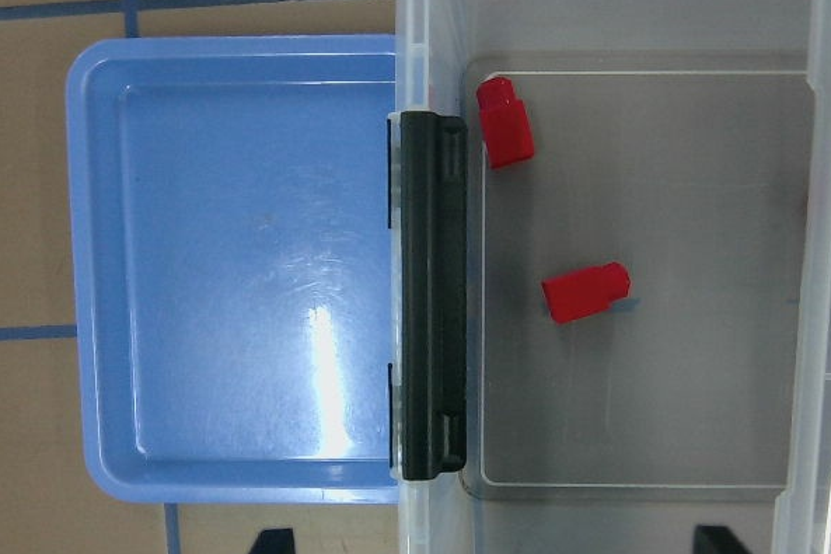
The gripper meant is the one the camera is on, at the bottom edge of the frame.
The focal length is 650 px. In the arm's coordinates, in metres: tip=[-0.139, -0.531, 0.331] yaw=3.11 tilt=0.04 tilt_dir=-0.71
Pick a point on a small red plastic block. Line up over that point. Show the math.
Small red plastic block: at (502, 111)
Going straight down, the gripper lands at: (478, 341)
Offset right in the image ≈ 0.017 m
Offset up in the image ≈ 0.161 m
Image right, in the arm's axes = (cos(yaw), sin(yaw)) = (cos(3.11), sin(3.11)) = (-1.000, 0.032)
Image up, in the arm's axes = (-sin(yaw), cos(yaw)) = (-0.032, -1.000)
Move = offset right × image right + offset up × image up = 0.017 × (-1.000, 0.032) + 0.161 × (-0.032, -1.000) = (-0.022, -0.160) m
Target = tip + move = (-0.139, -0.531) + (-0.022, -0.160) = (-0.161, -0.691) m
Length of the move = √((-0.022)² + (-0.160)²) = 0.162 m
Lined up already (within 0.02 m)? 0.162 ≥ 0.02, so no
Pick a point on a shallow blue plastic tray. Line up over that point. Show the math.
Shallow blue plastic tray: at (234, 265)
Going straight down, the gripper lands at: (478, 341)
Offset right in the image ≈ -0.182 m
Offset up in the image ≈ 0.059 m
Image right, in the arm's axes = (cos(yaw), sin(yaw)) = (cos(3.11), sin(3.11)) = (-1.000, 0.032)
Image up, in the arm's axes = (-sin(yaw), cos(yaw)) = (-0.032, -1.000)
Move = offset right × image right + offset up × image up = -0.182 × (-1.000, 0.032) + 0.059 × (-0.032, -1.000) = (0.180, -0.065) m
Target = tip + move = (-0.139, -0.531) + (0.180, -0.065) = (0.041, -0.596) m
Length of the move = √(0.180² + (-0.065)²) = 0.191 m
Lined up already (within 0.02 m)? 0.191 ≥ 0.02, so no
